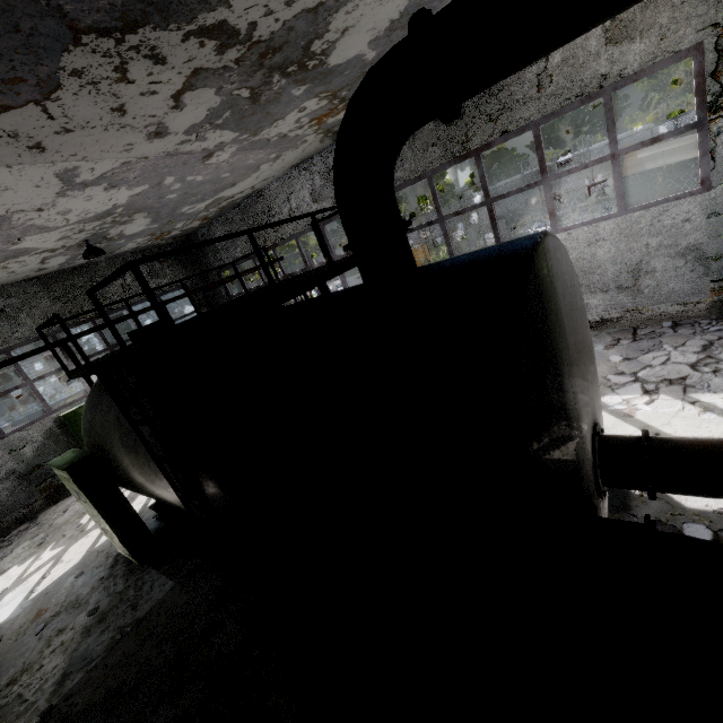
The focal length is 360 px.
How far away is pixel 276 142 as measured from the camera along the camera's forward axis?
8.65m

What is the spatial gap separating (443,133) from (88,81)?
7.40 metres

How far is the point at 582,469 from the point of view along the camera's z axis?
3.38 meters

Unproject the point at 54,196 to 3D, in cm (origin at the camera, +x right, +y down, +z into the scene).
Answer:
(-570, -308, 672)

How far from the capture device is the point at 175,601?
19.6ft

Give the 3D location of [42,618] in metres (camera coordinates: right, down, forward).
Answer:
(-6.02, 4.85, 6.82)

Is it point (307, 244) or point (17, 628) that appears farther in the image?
point (307, 244)

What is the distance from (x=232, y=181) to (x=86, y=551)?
10.2 metres

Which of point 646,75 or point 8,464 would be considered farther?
point 8,464

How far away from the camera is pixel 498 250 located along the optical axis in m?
2.99

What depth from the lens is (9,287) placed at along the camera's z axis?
11672 mm

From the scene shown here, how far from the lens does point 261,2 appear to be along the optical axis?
4000 millimetres

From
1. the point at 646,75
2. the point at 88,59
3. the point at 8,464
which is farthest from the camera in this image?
the point at 8,464

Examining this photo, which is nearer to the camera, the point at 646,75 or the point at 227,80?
the point at 227,80

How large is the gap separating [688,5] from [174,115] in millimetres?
8691

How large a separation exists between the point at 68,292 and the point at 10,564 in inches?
338

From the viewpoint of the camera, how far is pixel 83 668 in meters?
5.42

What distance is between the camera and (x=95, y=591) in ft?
22.9

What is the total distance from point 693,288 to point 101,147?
11.5m

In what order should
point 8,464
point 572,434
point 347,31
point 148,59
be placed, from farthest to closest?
1. point 8,464
2. point 347,31
3. point 148,59
4. point 572,434

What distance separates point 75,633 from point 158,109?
28.1 ft

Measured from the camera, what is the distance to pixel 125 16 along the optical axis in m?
3.48

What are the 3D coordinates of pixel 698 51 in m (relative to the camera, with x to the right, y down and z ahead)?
(5.85, -5.38, 6.27)
